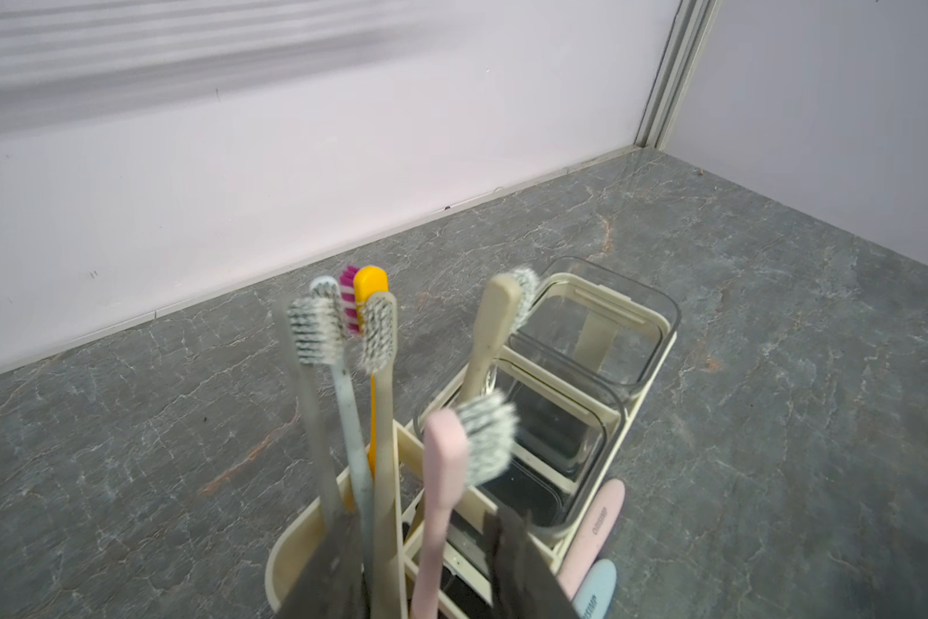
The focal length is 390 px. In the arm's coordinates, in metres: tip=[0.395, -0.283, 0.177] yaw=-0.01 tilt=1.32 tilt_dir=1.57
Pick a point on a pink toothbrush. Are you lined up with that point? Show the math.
Pink toothbrush: at (441, 452)
Where the gripper would land if it went straight down: (417, 533)
Error right in the picture ≈ 0.006 m
Error up in the picture ≈ 0.000 m
Picture right, in the arm's axes = (cos(yaw), sin(yaw)) = (cos(-0.01), sin(-0.01)) = (1.000, -0.010)
Picture up, in the arm's axes = (-sin(yaw), cos(yaw)) = (0.010, 1.000)
Move = error right × picture right + error up × picture up = 0.006 × (1.000, -0.010) + 0.000 × (0.010, 1.000) = (0.006, 0.000) m
Goal = tip + move = (0.395, -0.283) + (0.006, 0.000) = (0.401, -0.283) m
Distance to move = √(0.006² + 0.000²) = 0.006 m
Lined up (within 0.02 m)? 0.006 < 0.02, so yes
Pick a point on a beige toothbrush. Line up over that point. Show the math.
Beige toothbrush: at (385, 481)
Where the gripper would land if it went straight down: (417, 533)
Error right in the picture ≈ -0.012 m
Error up in the picture ≈ 0.032 m
Picture right, in the arm's axes = (cos(yaw), sin(yaw)) = (cos(-0.01), sin(-0.01)) = (1.000, -0.010)
Picture up, in the arm's axes = (-sin(yaw), cos(yaw)) = (0.010, 1.000)
Move = error right × picture right + error up × picture up = -0.012 × (1.000, -0.010) + 0.032 × (0.010, 1.000) = (-0.012, 0.032) m
Goal = tip + move = (0.395, -0.283) + (-0.012, 0.032) = (0.383, -0.251) m
Distance to move = √((-0.012)² + 0.032²) = 0.034 m
Lined up before the move (within 0.02 m)? 0.034 ≥ 0.02, so no
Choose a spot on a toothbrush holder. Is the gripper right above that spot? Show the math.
Toothbrush holder: at (284, 562)
Where the gripper would land if it went straight down: (417, 533)
Error right in the picture ≈ -0.048 m
Error up in the picture ≈ 0.012 m (measured in the arm's xy plane; from this camera angle, the point appears below the landing spot)
Picture right, in the arm's axes = (cos(yaw), sin(yaw)) = (cos(-0.01), sin(-0.01)) = (1.000, -0.010)
Picture up, in the arm's axes = (-sin(yaw), cos(yaw)) = (0.010, 1.000)
Move = error right × picture right + error up × picture up = -0.048 × (1.000, -0.010) + 0.012 × (0.010, 1.000) = (-0.048, 0.012) m
Goal = tip + move = (0.395, -0.283) + (-0.048, 0.012) = (0.347, -0.271) m
Distance to move = √((-0.048)² + 0.012²) = 0.049 m
Lined up (within 0.02 m)? 0.049 ≥ 0.02, so no
